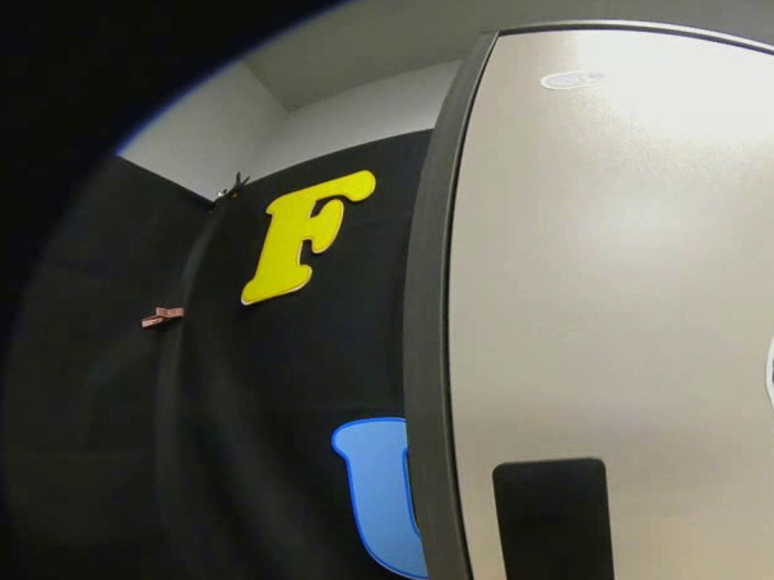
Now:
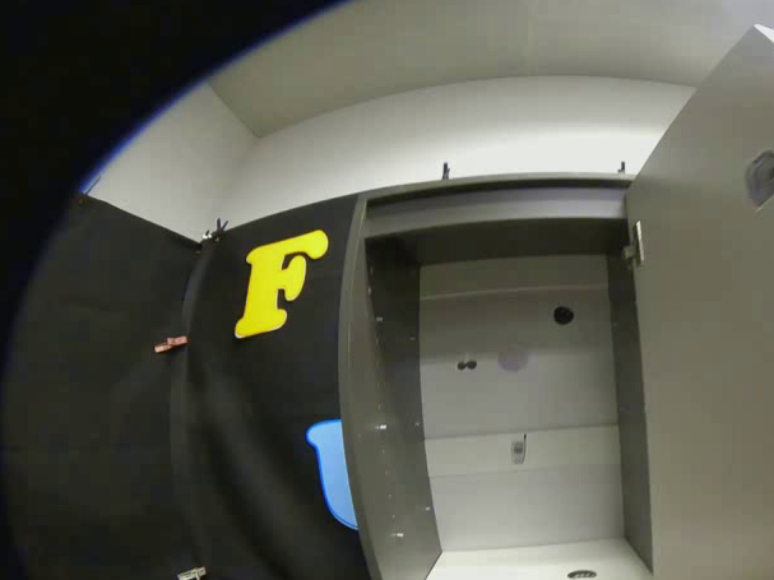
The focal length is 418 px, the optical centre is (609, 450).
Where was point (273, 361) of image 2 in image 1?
[288, 336]
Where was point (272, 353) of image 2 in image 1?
[287, 327]
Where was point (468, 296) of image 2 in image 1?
hidden
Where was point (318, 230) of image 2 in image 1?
[363, 170]
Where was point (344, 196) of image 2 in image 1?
[396, 140]
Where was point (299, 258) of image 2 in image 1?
[334, 202]
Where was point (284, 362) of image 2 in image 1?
[302, 339]
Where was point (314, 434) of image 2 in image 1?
[343, 436]
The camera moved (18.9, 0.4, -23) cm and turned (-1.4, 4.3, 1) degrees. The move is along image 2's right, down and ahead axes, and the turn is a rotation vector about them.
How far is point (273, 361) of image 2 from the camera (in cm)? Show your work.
Same point in image 1: (288, 336)
Lens distortion: too large to triangulate
Depth by eye: about 73.3 cm
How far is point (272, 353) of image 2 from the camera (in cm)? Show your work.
Same point in image 1: (287, 327)
Lens distortion: too large to triangulate
Depth by eye: about 73.0 cm
